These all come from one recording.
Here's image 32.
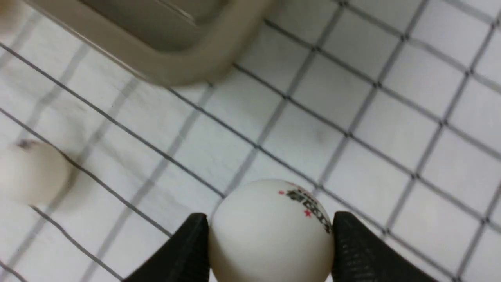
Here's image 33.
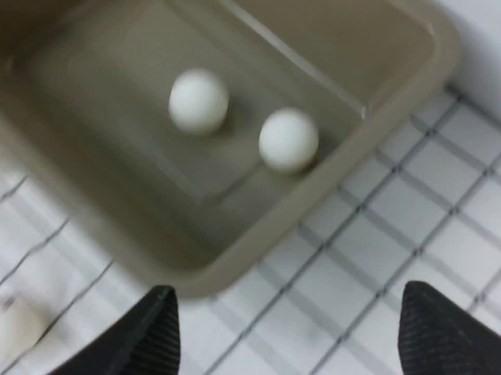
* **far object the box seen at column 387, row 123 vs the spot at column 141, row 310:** the box seen at column 387, row 123
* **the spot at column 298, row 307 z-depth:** 33 centimeters
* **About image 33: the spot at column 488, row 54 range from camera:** 31 centimeters
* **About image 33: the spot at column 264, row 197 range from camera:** 33 centimeters
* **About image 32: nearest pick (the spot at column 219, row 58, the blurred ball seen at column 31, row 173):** the spot at column 219, row 58
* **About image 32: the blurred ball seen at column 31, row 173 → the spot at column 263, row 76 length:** 17 centimeters
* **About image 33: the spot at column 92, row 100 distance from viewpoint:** 37 centimeters
